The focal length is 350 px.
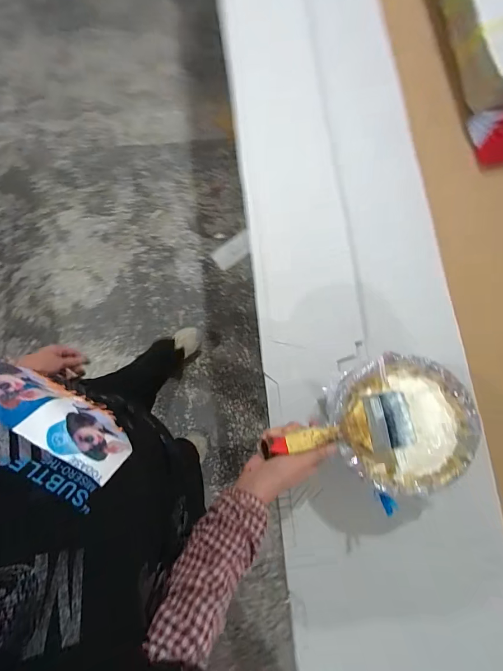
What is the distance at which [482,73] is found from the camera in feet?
2.391

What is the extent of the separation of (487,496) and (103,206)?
1.656 meters

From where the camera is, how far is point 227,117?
64.89 inches

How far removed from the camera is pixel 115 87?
170.0 cm

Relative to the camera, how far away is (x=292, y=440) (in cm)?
44.3

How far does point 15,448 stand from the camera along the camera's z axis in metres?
0.224

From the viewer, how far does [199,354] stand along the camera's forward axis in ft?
4.557

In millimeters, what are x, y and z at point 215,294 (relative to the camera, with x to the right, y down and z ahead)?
(-151, -172, 1466)

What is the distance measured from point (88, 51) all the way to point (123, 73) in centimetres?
31.4

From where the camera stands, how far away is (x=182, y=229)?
1532 millimetres

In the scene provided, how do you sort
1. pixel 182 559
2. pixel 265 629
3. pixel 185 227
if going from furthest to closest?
pixel 185 227 → pixel 265 629 → pixel 182 559

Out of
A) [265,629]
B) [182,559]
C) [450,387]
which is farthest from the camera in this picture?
[265,629]

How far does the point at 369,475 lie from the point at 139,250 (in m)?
1.347

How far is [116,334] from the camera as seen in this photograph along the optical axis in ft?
4.652

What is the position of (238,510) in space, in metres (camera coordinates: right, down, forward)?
(-0.015, 0.202, 0.406)

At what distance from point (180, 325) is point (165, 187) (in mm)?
654

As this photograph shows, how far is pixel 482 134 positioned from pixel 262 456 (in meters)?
0.805

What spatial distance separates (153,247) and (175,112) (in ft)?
2.349

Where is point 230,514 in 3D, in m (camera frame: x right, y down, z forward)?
(-0.024, 0.207, 0.407)

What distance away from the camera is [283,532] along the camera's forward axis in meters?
0.590

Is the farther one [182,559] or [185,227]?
[185,227]

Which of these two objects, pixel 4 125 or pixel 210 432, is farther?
pixel 4 125

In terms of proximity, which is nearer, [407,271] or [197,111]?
[407,271]
